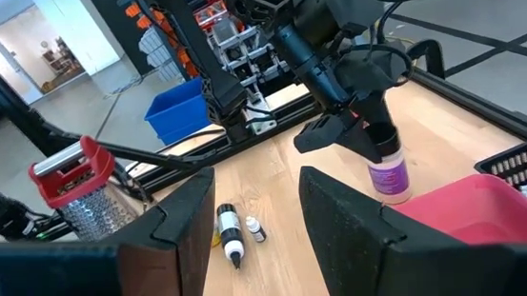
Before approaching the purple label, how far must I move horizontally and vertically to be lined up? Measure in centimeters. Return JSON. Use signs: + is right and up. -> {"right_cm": 20.3, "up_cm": -14.7}
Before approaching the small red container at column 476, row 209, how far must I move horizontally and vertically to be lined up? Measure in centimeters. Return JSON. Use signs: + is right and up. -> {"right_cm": 27.4, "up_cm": -15.6}
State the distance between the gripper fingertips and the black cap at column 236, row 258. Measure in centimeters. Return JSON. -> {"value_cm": 37.9}
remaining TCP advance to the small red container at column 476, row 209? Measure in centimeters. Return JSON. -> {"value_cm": 19.7}
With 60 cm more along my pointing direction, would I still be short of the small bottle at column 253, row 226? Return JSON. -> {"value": false}
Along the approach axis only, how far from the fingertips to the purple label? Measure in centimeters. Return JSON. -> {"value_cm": 25.3}
